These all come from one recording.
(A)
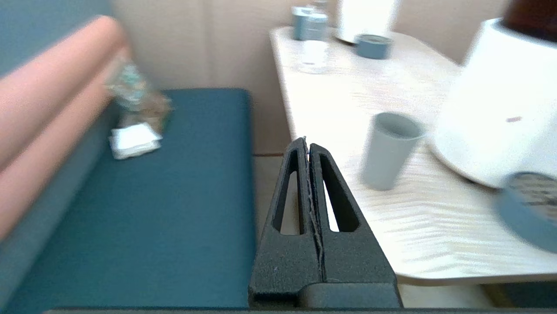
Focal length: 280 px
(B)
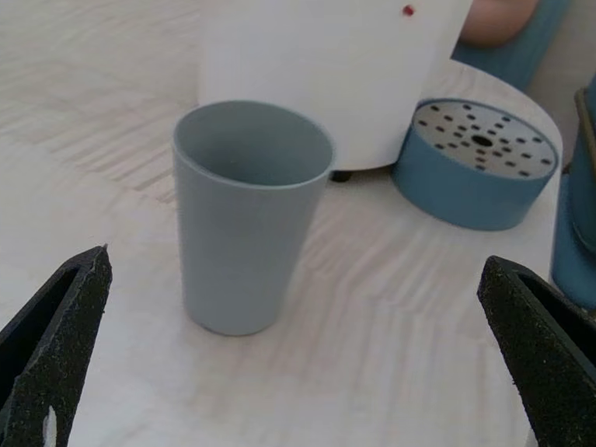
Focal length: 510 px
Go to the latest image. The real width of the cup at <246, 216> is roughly 2.7 inches.
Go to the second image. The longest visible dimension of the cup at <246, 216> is 5.1 inches.
